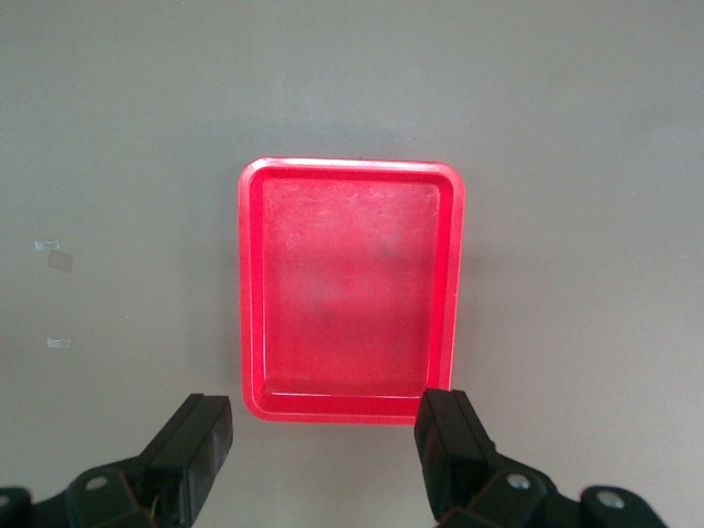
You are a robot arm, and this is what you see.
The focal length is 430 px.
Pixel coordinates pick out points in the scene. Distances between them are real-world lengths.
Measured point to point, pixel (592, 171) and pixel (62, 477) are 824 mm apart.
The z-distance from the camera to pixel (12, 220) is 531 mm.
The depth at pixel (678, 125) is 508 mm.
